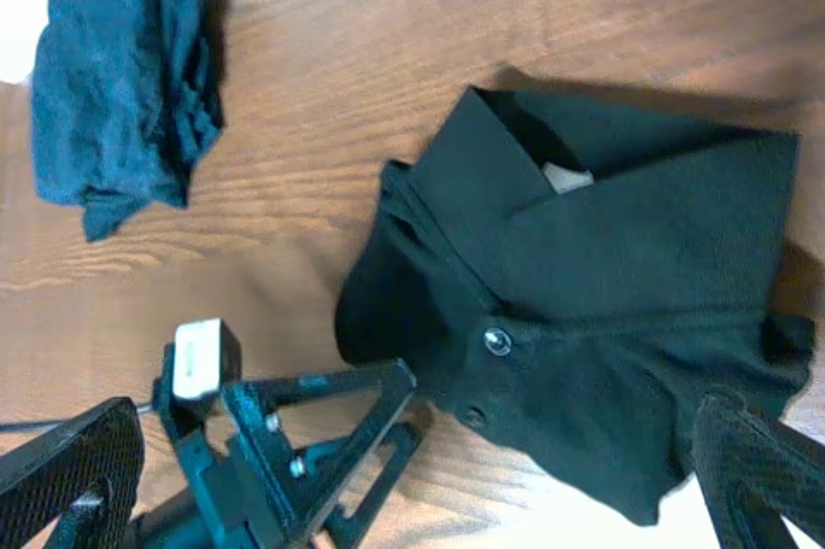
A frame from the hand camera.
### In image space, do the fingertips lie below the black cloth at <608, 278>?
yes

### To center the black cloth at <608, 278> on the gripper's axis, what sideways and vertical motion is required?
right: 8 centimetres and down: 4 centimetres

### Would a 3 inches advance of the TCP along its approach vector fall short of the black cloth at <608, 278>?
yes

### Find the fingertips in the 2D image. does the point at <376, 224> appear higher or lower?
higher

